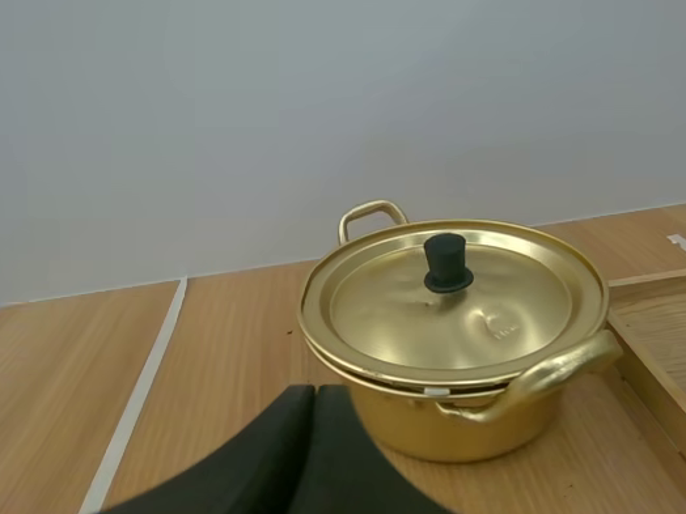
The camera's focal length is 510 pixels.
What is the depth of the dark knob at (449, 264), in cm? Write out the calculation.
True size ≈ 3.3 cm
Endpoints: (449, 233), (449, 292)
Apparent size = 292 − 233 = 59 px
Distance from the camera = focal length × true size / apparent size = 510 × 3.3 / 59 = 28.5 cm
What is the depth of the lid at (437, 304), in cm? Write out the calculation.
True size ≈ 16.4 cm
Endpoints: (301, 304), (606, 304)
Apparent size = 606 − 301 = 305 px
Distance from the camera = focal length × true size / apparent size = 510 × 16.4 / 305 = 27.4 cm
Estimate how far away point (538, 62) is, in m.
0.42
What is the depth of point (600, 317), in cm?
25.0
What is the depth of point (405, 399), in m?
0.23
